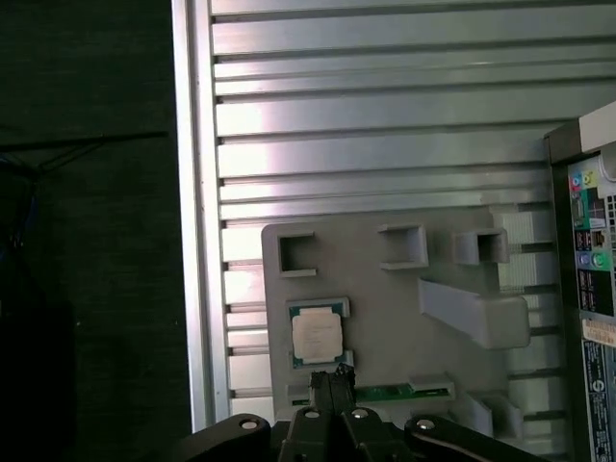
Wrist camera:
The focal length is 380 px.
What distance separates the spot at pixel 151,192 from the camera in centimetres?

119.8cm from the camera.

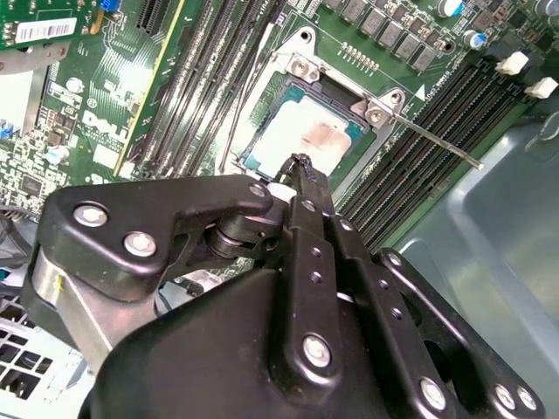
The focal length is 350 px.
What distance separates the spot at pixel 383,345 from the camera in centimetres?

7.7cm from the camera.

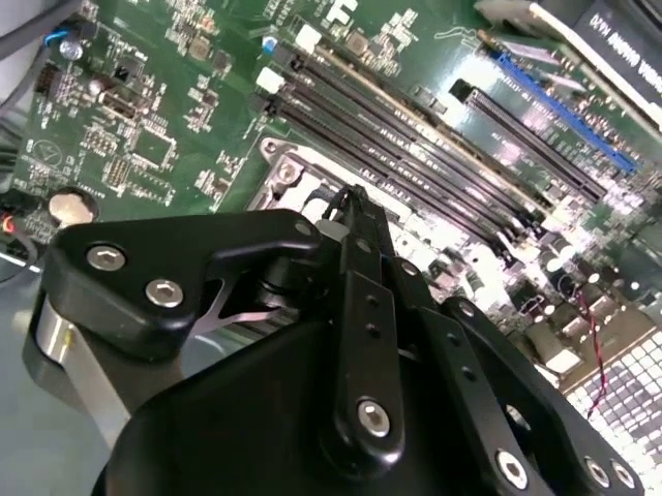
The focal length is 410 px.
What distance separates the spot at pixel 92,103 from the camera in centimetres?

17.8cm from the camera.

